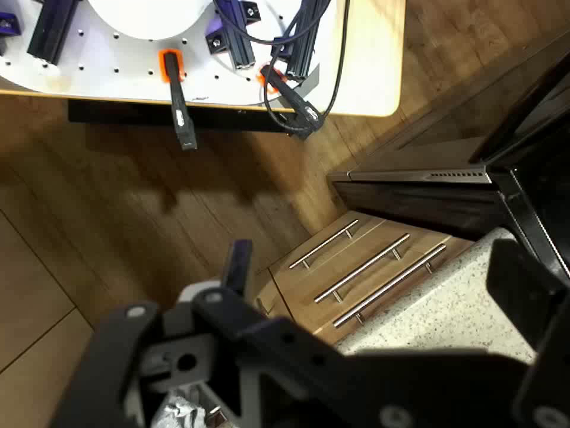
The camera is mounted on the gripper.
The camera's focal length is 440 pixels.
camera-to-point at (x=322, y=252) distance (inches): 43.6
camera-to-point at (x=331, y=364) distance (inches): 3.3
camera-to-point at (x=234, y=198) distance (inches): 54.5
